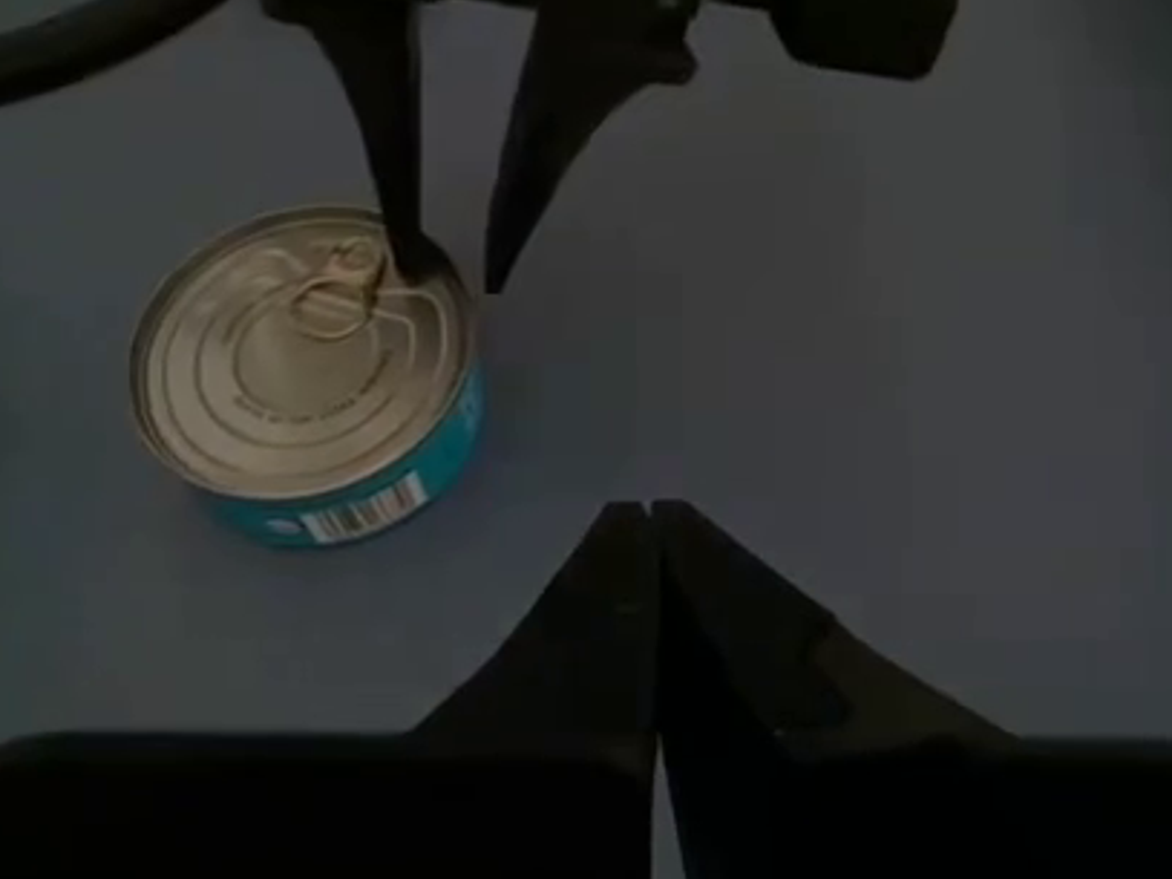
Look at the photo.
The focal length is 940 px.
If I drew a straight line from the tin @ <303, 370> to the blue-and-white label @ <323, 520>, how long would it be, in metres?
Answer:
My estimate is 0.037 metres.
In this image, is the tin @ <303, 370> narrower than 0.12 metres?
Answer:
Yes.
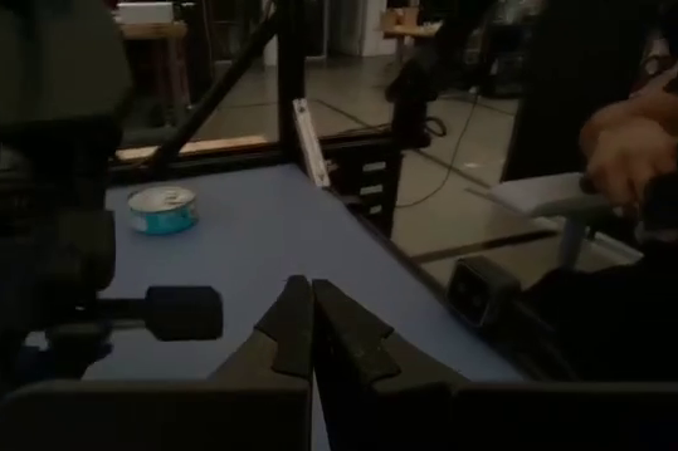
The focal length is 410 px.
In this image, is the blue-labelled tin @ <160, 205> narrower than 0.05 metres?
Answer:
No.
